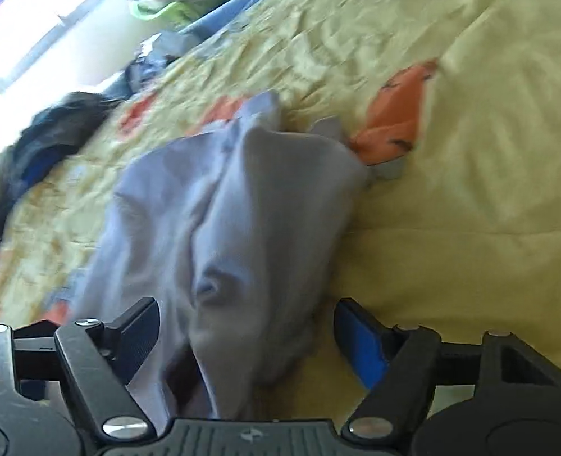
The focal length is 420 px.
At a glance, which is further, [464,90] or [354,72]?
[354,72]

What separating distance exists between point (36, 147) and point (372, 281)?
32.05 inches

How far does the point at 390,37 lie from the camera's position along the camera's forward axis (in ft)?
0.87

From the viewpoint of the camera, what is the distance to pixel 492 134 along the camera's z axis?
0.16 metres

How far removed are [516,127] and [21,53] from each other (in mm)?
2409

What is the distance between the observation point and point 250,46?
1.525ft

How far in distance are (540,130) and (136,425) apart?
16.7 cm

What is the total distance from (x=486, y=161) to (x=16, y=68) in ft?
7.77

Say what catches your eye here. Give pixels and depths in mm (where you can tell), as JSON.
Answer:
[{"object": "bedspread", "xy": [536, 112], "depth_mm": 147}, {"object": "bright window", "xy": [31, 16]}]

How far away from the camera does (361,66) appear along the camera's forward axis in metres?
0.27

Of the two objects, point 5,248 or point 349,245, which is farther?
point 5,248

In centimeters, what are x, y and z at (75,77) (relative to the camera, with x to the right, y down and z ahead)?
(-112.8, -83.0, 201.4)

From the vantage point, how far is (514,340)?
8.2 cm

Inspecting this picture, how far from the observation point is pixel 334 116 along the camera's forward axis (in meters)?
0.24

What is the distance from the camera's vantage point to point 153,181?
0.26m

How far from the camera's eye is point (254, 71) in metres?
0.39

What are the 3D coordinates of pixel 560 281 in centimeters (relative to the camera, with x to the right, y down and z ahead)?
(8.6, 1.7, 10.7)

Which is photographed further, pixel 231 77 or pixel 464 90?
pixel 231 77
